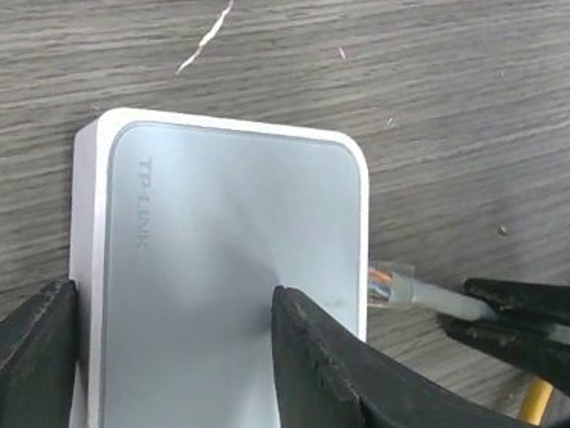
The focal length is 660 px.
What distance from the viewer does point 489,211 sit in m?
0.220

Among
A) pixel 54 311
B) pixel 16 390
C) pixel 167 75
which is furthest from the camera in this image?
pixel 167 75

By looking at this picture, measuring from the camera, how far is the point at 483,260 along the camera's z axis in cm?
21.8

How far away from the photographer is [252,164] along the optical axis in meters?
0.149

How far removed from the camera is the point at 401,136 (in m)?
0.203

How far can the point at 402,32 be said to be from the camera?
0.205 metres

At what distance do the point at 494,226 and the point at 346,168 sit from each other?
7.9 centimetres

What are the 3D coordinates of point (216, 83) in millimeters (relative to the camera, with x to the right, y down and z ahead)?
(-18, -34, 173)

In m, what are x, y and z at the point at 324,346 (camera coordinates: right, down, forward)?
(0.006, 0.021, 0.104)

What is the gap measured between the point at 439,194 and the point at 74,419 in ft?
0.420

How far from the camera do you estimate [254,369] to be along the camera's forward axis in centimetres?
14.8

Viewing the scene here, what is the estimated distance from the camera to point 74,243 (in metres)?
0.142

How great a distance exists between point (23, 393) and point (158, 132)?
65 mm

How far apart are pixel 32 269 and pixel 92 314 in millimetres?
27

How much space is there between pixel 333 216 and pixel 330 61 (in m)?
0.054

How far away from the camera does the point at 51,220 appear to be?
0.491 feet

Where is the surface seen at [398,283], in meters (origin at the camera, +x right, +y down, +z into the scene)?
(0.031, 0.019, 0.190)

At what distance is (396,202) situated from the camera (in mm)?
201

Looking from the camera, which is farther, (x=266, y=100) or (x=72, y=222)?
(x=266, y=100)

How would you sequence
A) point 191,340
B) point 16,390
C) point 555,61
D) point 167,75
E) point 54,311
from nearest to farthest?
point 16,390 → point 54,311 → point 191,340 → point 167,75 → point 555,61

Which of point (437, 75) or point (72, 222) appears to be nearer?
point (72, 222)

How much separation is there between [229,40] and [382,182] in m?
0.061

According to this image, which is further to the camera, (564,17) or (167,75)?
(564,17)
